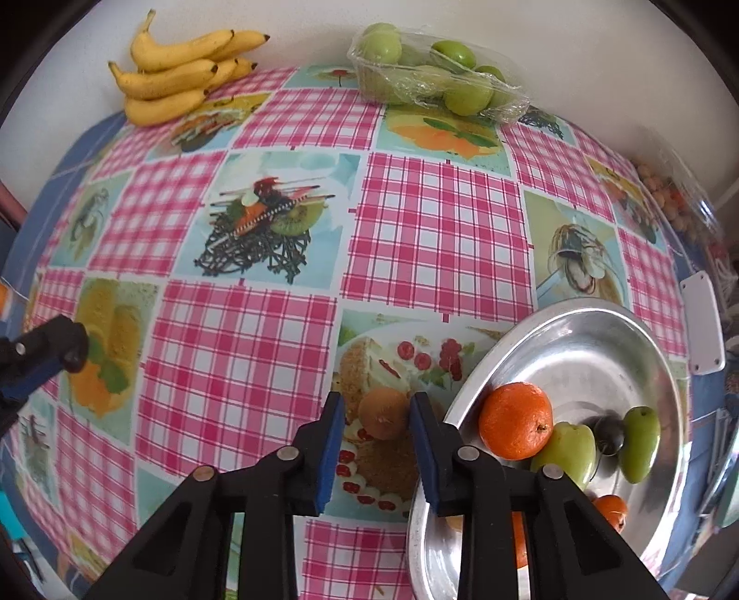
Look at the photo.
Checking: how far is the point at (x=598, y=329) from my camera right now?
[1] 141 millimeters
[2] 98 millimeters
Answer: 1
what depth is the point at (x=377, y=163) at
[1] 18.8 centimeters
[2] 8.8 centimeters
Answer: 1
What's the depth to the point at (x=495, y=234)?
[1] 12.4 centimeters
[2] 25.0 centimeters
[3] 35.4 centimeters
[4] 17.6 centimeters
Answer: 4
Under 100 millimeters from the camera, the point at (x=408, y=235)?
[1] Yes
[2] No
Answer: 2
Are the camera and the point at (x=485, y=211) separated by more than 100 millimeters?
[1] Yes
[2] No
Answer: 1
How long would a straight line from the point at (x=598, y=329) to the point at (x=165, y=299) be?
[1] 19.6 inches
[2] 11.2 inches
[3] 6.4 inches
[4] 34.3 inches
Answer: 2
